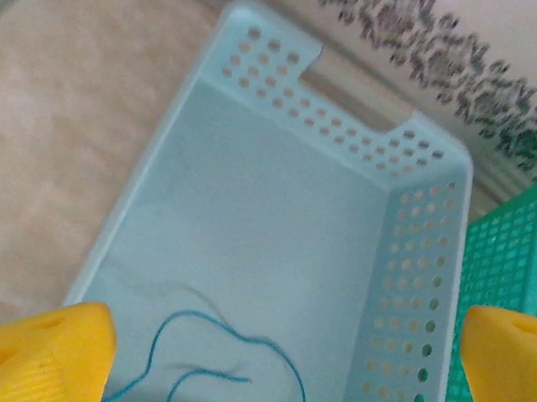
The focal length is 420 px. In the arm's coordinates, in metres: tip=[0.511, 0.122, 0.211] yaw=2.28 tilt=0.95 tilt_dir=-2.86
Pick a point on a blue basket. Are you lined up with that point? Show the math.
Blue basket: pixel (407, 265)
Where the gripper would land if lowered straight down: (126, 329)
Gap right in the image ≈ 0.188 m
Gap up in the image ≈ 0.048 m
Image right, in the arm's axes = (cos(yaw), sin(yaw)) = (cos(2.28), sin(2.28)) = (-0.651, 0.759)
Image up, in the arm's axes = (-sin(yaw), cos(yaw)) = (-0.759, -0.651)
Move = gap right × image right + gap up × image up = 0.188 × (-0.651, 0.759) + 0.048 × (-0.759, -0.651) = (-0.159, 0.111) m
New position = tip + move = (0.511, 0.122) + (-0.159, 0.111) = (0.352, 0.233) m
Distance to move = √((-0.159)² + 0.111²) = 0.194 m
Lined up (within 0.02 m)? 0.194 ≥ 0.02, so no
